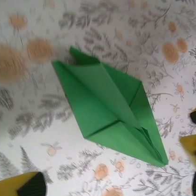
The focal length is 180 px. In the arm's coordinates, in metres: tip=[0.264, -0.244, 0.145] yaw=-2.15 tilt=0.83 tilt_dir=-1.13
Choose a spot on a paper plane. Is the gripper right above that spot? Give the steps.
Paper plane: at (109, 112)
Where the gripper would land: (60, 167)
Error right in the picture ≈ 0.060 m
Error up in the picture ≈ 0.068 m
Picture right, in the arm's axes = (cos(yaw), sin(yaw)) = (cos(-2.15), sin(-2.15)) = (-0.547, -0.837)
Picture up, in the arm's axes = (-sin(yaw), cos(yaw)) = (0.837, -0.547)
Move = error right × picture right + error up × picture up = 0.060 × (-0.547, -0.837) + 0.068 × (0.837, -0.547) = (0.024, -0.087) m
Target = tip + move = (0.264, -0.244) + (0.024, -0.087) = (0.288, -0.331) m
Length of the move = √(0.024² + (-0.087)²) = 0.090 m
Lined up (within 0.02 m)? 0.090 ≥ 0.02, so no
